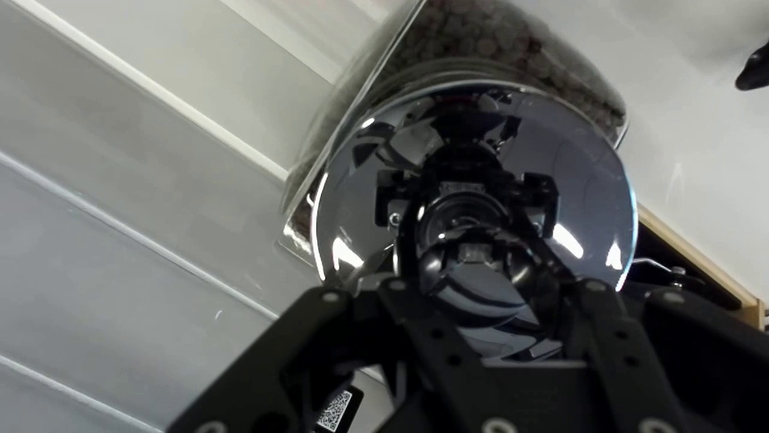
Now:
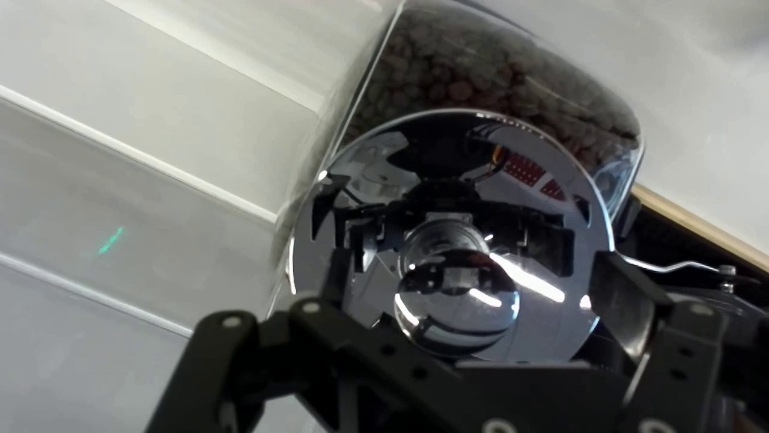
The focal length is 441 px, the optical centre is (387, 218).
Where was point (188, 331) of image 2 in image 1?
[184, 262]
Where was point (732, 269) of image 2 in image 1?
[682, 271]
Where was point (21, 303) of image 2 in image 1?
[25, 209]
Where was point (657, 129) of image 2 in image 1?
[635, 129]
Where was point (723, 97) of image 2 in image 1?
[693, 104]
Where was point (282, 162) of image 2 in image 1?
[292, 121]
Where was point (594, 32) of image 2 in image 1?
[594, 31]
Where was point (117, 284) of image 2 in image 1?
[121, 207]
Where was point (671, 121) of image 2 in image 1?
[648, 122]
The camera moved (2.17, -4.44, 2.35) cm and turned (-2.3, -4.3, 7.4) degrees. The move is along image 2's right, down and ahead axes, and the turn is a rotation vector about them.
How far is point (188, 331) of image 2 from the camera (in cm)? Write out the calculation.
Match in image 1: (184, 262)
Lens distortion: small
Corrected for the turn = (184, 262) rotated by (2.3, 4.3, -7.4) degrees = (229, 266)
Disparity in y = 266 - 331 = -65 px
Pixels from centre = 266 - 218 = 48 px
Depth = (focal length * move down - pixels from centre * move ahead) / disparity = (441 * (-4.44) - 48 * 2.35) / (-65) = (-1958.04 - 112.8) / (-65) = -2070.84 / (-65) = 31.9 cm
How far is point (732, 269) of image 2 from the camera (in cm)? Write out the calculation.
Match in image 1: (682, 271)
Lens distortion: small
Corrected for the turn = (682, 271) rotated by (2.3, 4.3, -7.4) degrees = (735, 213)
Disparity in y = 213 - 269 = -56 px
Pixels from centre = 213 - 218 = -5 px
Depth = (focal length * move down - pixels from centre * move ahead) / disparity = (441 * (-4.44) - (-5) * 2.35) / (-56) = (-1958.04 - (-11.75)) / (-56) = -1946.29 / (-56) = 34.8 cm
